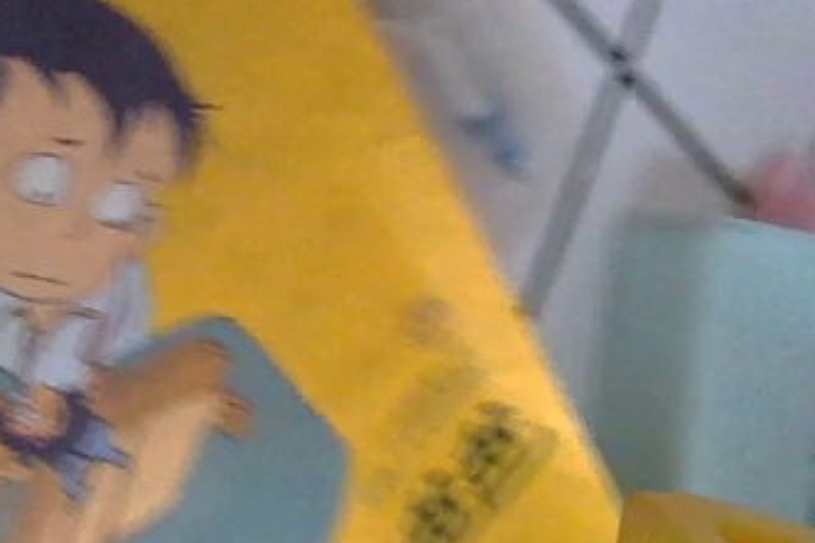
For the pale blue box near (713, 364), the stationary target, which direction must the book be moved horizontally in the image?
right
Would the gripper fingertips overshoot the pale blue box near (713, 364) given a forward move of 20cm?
Yep
